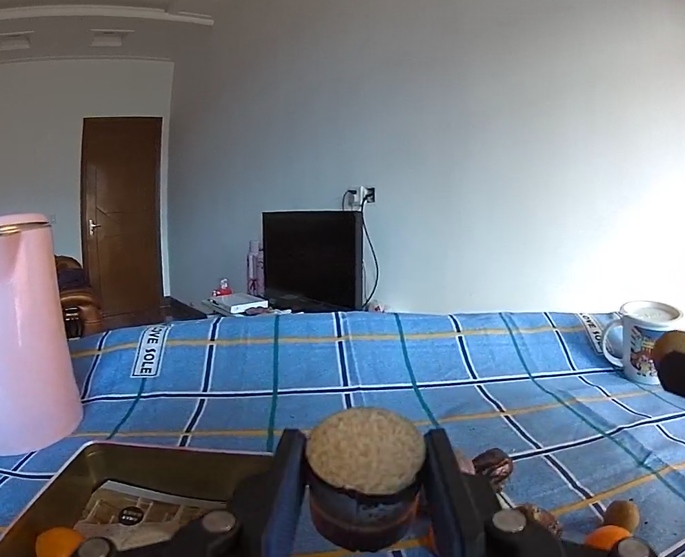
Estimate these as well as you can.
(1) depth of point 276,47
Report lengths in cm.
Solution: Around 241.8cm.
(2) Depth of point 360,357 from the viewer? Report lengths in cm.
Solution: That's 48.8cm.
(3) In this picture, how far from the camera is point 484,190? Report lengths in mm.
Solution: It's roughly 1462mm from the lens.
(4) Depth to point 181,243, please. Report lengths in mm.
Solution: Looks like 3987mm.
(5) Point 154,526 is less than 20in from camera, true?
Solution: Yes
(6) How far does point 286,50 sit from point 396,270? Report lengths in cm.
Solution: It comes to 159.5cm.
